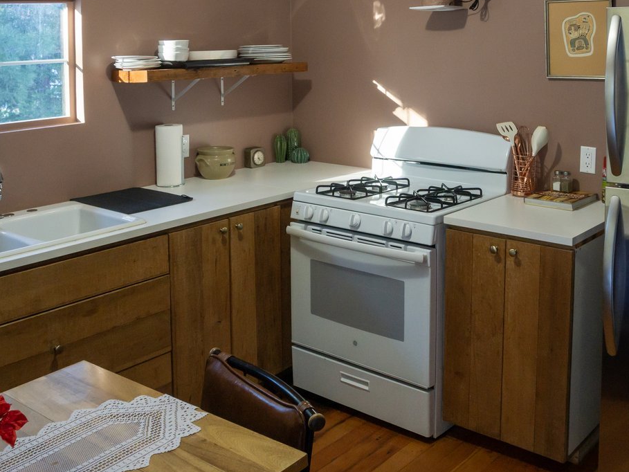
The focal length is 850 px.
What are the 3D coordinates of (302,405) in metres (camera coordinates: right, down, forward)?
(-0.03, 0.37, 1.86)

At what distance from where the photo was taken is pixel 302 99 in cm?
453

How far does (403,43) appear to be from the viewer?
4023 millimetres

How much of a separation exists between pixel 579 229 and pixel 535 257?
0.62ft

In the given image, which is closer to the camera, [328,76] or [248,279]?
[248,279]

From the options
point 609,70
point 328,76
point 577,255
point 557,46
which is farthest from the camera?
point 328,76

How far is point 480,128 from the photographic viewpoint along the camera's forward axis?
150 inches

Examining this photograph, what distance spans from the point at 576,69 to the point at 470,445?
5.22 feet

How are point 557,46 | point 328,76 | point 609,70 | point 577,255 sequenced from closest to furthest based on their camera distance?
1. point 609,70
2. point 577,255
3. point 557,46
4. point 328,76

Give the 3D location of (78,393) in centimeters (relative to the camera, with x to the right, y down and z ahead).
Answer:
(-56, 38, 205)

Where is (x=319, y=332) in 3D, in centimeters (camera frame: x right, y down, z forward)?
(2, 42, 365)

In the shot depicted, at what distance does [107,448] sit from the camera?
70.2 inches

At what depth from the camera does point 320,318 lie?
363cm

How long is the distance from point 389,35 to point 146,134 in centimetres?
125

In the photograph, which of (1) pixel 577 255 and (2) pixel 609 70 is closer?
(2) pixel 609 70

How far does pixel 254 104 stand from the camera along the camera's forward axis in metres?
4.35

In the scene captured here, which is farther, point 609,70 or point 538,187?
point 538,187

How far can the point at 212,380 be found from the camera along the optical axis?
2.12 m

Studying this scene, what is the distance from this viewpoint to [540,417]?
3.10 m

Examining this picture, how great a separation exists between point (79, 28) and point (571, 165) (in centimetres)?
213

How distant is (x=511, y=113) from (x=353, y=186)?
0.77m

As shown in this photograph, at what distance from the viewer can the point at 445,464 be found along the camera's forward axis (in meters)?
3.25

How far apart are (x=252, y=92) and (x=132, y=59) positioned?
885 millimetres
